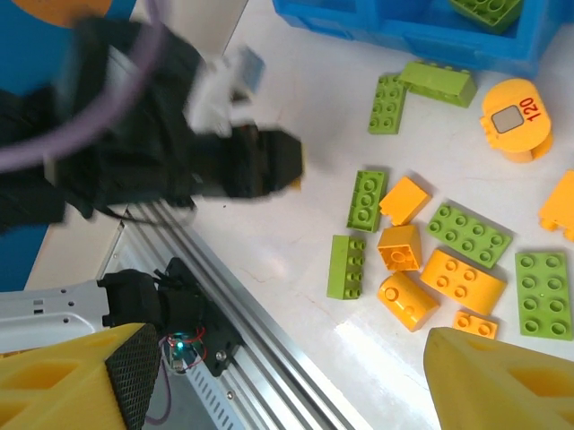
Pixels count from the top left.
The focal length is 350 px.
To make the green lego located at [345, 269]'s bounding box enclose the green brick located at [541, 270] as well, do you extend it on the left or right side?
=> Right
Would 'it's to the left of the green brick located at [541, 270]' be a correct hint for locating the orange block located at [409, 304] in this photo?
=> Yes
